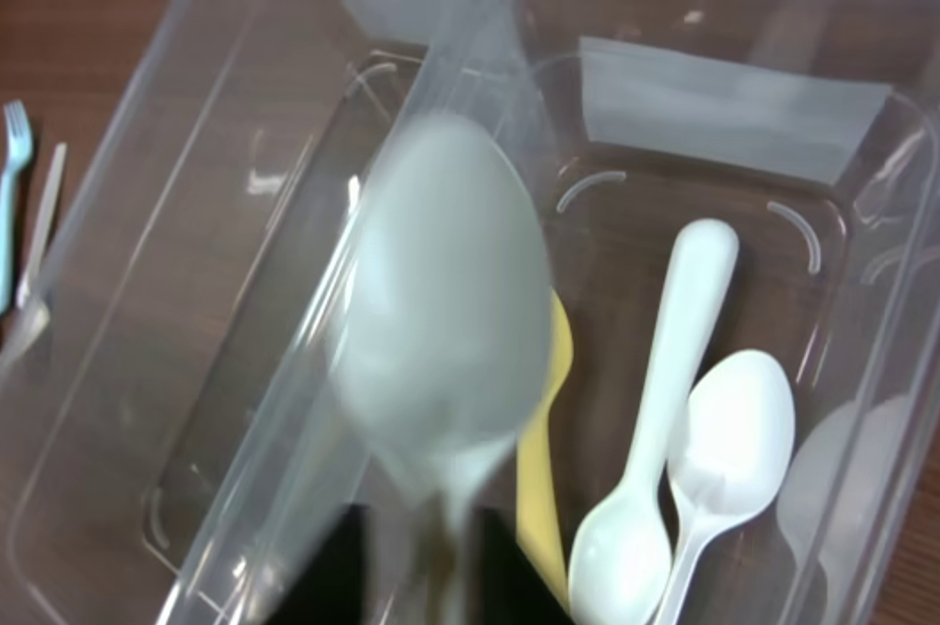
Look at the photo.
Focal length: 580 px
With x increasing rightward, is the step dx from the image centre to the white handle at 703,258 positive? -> yes
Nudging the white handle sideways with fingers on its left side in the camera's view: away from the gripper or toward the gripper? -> away from the gripper
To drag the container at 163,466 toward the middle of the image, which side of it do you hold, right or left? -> right
